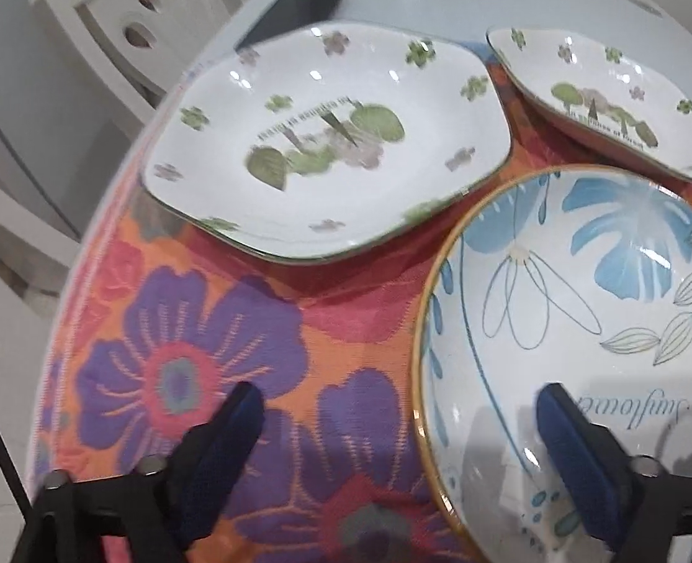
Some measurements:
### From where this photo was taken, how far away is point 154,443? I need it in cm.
13.5 centimeters

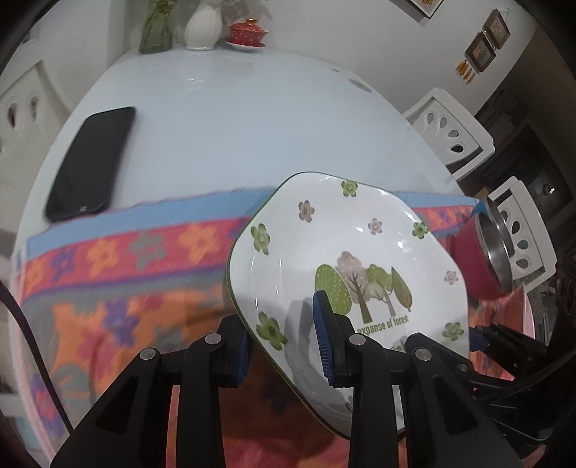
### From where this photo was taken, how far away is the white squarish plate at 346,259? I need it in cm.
16.0 centimeters

